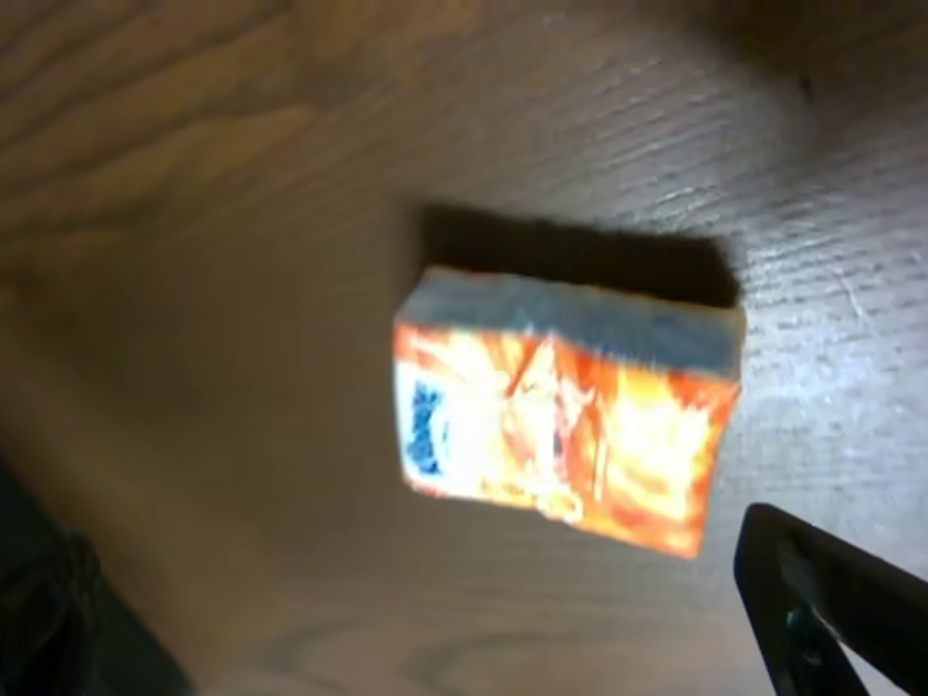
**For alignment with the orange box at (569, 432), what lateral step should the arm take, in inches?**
1.4 right

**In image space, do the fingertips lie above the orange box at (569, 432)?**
no

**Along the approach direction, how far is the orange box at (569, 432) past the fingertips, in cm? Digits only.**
4.1

